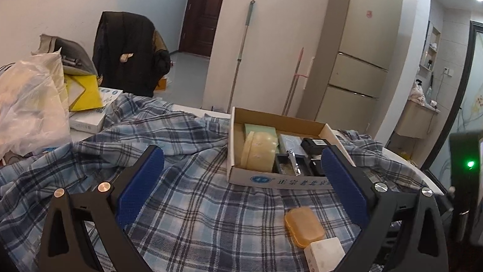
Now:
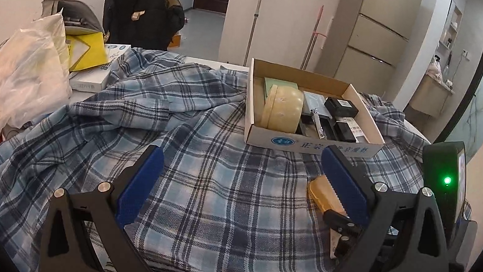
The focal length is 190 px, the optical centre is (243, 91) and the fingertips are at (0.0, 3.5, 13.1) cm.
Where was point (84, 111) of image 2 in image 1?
[86, 150]
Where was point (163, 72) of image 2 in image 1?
[153, 119]
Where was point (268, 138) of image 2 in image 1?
[247, 177]
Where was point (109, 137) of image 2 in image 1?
[108, 174]
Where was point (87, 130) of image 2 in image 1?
[87, 166]
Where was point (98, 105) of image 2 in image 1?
[98, 146]
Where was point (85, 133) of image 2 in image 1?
[85, 169]
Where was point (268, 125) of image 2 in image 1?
[247, 166]
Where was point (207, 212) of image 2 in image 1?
[196, 238]
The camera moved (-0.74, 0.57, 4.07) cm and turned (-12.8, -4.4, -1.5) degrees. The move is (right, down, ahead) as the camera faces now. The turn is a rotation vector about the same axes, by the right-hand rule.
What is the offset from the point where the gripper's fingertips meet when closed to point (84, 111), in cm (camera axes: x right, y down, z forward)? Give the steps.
Match in image 1: (86, 150)
Lens distortion: too large to triangulate
Estimated depth ≈ 16.2 cm
Right of the camera ≈ -18.5 cm
Down from the camera ≈ 2.3 cm
From the fingertips = (right, down, depth) - fingertips = (-18.5, 2.3, 16.2) - (0.0, 3.5, 13.1) = (-18.5, -1.2, 3.1) cm
Between the fingers? no
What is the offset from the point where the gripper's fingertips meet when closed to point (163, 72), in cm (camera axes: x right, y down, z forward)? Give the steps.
Match in image 1: (153, 119)
Lens distortion: small
With the camera's turn undone = (153, 119) rotated by (12.8, 4.4, 1.5) degrees = (171, 74)
Parallax in x = 171 - 163 = 8 px, too small to triangulate
Estimated depth ≈ 30.1 cm
Right of the camera ≈ -13.5 cm
Down from the camera ≈ -3.2 cm
From the fingertips = (right, down, depth) - fingertips = (-13.5, -3.2, 30.1) - (0.0, 3.5, 13.1) = (-13.5, -6.7, 17.0) cm
Between the fingers? no
